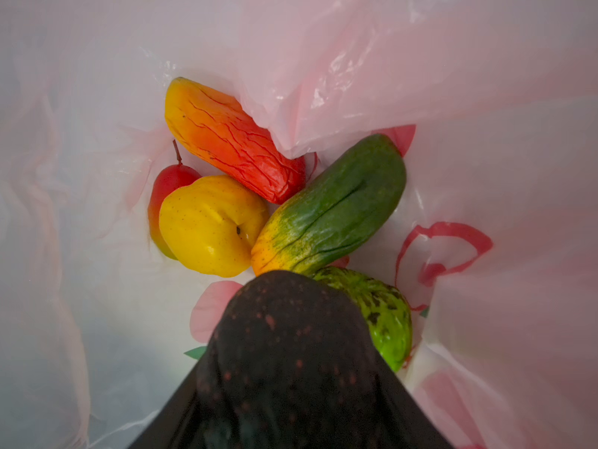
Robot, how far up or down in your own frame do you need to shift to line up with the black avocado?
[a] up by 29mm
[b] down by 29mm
a
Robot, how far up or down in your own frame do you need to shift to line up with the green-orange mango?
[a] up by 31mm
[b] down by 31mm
a
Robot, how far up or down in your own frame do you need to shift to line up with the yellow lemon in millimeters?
up by 10mm
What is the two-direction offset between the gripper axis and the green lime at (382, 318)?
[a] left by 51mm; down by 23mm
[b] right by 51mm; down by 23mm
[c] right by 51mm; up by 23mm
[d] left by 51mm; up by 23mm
b
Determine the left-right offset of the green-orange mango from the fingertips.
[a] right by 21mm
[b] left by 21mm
a
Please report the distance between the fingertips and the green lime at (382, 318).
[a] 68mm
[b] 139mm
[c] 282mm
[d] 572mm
a
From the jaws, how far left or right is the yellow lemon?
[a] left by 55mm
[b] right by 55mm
a
